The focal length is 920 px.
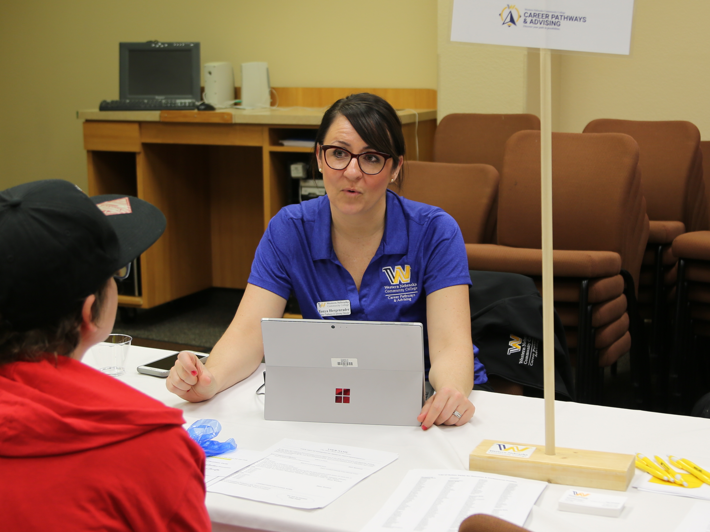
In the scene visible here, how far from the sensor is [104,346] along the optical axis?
6.73ft

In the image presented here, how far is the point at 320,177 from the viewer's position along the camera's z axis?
4.57 metres

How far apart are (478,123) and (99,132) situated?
1.91m

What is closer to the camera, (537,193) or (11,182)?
(537,193)

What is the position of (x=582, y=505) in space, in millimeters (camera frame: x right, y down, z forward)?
(313, 331, 1258)

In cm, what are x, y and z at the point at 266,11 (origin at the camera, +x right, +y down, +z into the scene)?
(-49, -141, 517)

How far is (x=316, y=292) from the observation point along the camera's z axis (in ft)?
6.66

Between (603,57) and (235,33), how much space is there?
6.68 ft

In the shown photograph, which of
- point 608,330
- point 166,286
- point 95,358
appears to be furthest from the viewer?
point 166,286

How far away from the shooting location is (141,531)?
96 cm

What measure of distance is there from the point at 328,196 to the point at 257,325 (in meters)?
0.33

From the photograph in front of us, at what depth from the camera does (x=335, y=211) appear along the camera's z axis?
2.01 m

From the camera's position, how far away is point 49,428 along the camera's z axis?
0.92 m

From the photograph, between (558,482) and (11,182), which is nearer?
(558,482)

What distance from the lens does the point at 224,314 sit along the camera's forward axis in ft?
17.0

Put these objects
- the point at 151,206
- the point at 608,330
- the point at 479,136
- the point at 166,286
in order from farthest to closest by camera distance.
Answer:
1. the point at 166,286
2. the point at 479,136
3. the point at 608,330
4. the point at 151,206

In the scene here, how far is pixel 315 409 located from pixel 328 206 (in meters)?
0.58

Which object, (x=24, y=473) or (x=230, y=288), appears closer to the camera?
(x=24, y=473)

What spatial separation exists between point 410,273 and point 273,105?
3.35 metres

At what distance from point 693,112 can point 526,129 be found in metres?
1.22

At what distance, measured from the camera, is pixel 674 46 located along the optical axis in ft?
15.1

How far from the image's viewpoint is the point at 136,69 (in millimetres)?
5019

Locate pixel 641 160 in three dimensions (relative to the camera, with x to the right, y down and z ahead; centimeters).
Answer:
(121, -44, 386)
